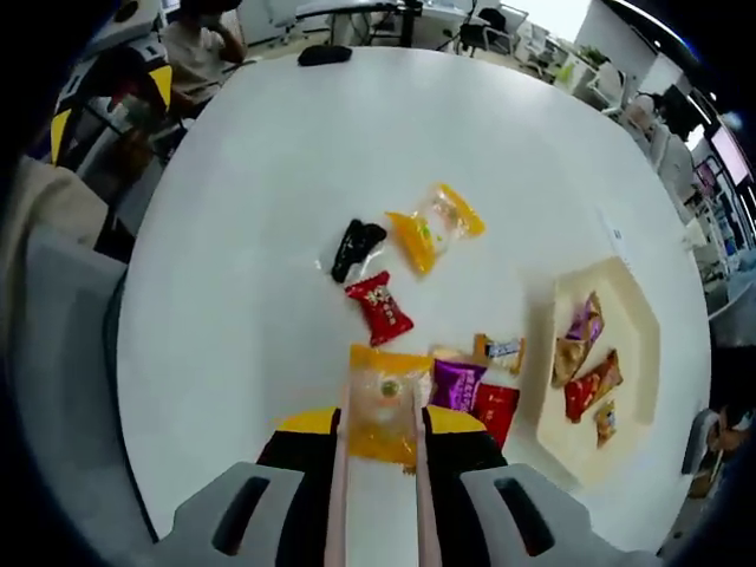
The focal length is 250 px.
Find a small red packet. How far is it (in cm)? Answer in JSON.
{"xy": [380, 307], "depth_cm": 15.9}
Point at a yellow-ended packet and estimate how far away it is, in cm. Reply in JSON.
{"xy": [436, 225], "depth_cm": 17.3}
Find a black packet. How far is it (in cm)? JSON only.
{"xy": [353, 245], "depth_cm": 17.5}
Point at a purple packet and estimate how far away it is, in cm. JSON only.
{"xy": [444, 383], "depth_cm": 14.5}
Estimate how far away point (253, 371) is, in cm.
15.2
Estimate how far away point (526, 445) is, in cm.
14.3
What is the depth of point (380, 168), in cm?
21.0
